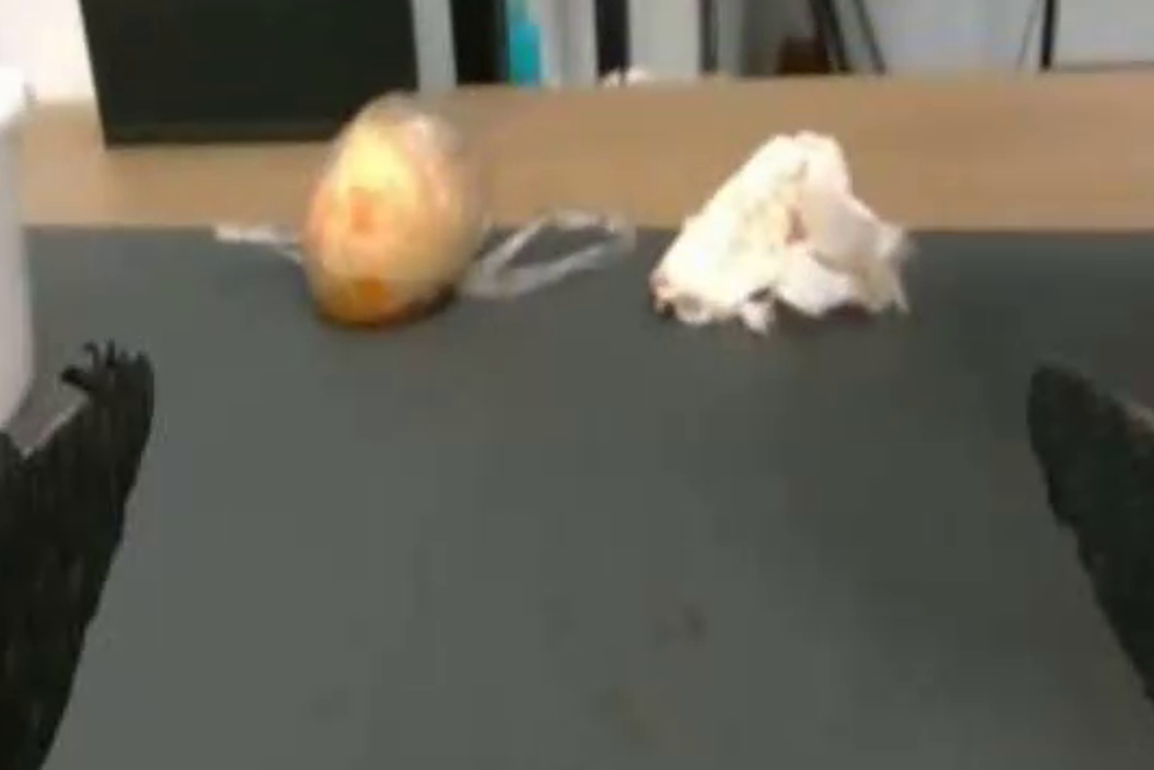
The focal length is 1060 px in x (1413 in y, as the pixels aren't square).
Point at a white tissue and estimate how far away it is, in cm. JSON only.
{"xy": [784, 235], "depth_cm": 44.4}
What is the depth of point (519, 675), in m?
0.278
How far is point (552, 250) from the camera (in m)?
0.504
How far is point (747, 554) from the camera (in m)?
0.307
